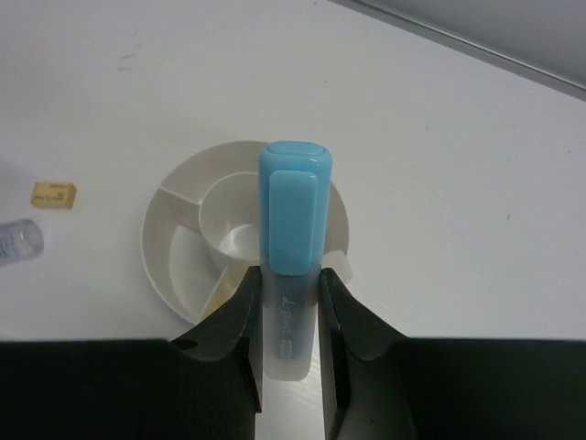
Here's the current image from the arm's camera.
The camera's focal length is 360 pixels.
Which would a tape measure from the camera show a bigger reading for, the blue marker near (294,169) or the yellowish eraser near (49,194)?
The yellowish eraser.
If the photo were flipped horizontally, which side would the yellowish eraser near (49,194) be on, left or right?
Right.
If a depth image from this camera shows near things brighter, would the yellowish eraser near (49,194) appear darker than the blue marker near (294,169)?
Yes.
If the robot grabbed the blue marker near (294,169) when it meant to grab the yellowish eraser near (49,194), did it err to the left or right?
Right.
